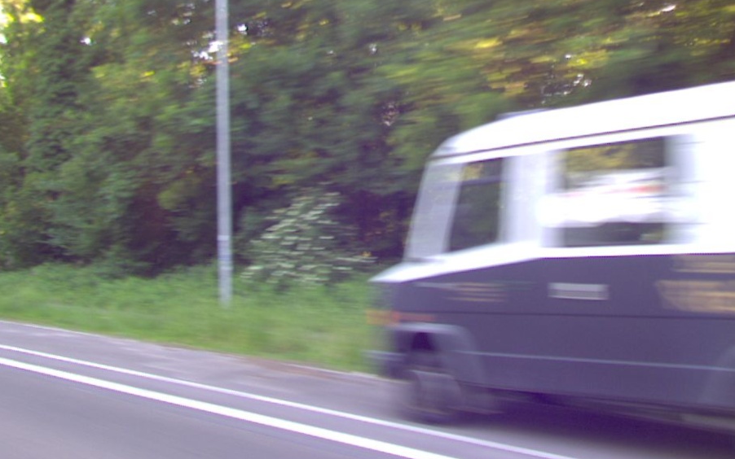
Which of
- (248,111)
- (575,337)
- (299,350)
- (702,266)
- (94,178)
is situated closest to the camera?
(702,266)

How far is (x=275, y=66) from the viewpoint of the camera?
2015 centimetres

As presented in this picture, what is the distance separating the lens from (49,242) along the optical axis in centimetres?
3245

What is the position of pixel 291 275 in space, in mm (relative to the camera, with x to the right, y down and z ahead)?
(-1765, 1049, 19330)

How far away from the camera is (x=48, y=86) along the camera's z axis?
32.5 m

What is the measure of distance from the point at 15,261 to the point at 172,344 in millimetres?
22047

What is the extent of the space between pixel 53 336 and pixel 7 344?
1701 mm

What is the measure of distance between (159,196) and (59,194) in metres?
5.81

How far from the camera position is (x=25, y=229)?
32124mm

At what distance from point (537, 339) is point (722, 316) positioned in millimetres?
1438

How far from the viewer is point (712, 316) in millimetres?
5307

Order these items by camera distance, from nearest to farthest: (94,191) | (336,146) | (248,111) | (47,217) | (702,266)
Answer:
(702,266) → (336,146) → (248,111) → (94,191) → (47,217)

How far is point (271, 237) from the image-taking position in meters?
23.7

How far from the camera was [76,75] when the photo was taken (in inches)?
1279

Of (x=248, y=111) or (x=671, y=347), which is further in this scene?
(x=248, y=111)

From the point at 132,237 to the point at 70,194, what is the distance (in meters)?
3.07

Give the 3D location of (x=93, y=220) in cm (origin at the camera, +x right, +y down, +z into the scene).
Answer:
(-915, -32, 2783)

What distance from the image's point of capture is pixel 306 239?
64.2ft

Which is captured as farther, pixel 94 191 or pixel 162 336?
pixel 94 191

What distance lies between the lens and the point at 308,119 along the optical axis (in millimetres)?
21586

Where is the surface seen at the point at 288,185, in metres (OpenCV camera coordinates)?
(-2.17, -1.16, 22.53)

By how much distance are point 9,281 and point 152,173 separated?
8.59 meters

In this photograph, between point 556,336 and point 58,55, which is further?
point 58,55
